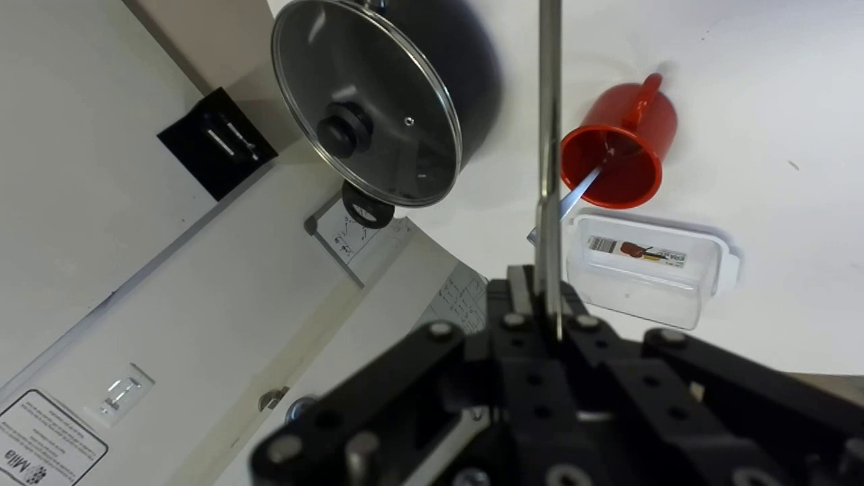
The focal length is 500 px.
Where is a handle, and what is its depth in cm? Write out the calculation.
Location: (649, 88)
Endpoints: (627, 129), (658, 73)
Size in the image = √((658 − 627)² + (129 − 73)²) = 64 px
Physical size ≈ 5.2 cm
Depth = focal length × physical size ÷ size in the image = 500 × 5.2 ÷ 64 = 40.6 cm
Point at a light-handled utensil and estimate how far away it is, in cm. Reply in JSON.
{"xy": [577, 190], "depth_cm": 46.4}
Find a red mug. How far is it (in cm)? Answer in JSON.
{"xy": [628, 177], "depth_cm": 45.7}
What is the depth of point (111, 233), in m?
1.091
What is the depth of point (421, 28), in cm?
43.1
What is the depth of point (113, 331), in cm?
107.5
